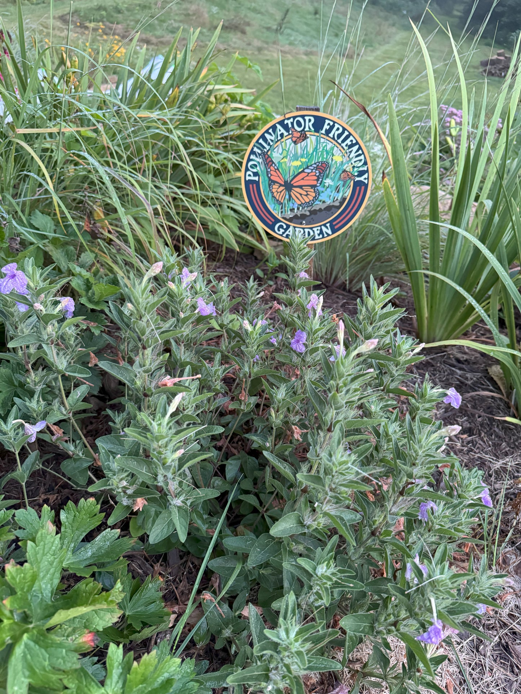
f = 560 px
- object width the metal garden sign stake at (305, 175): 220 mm
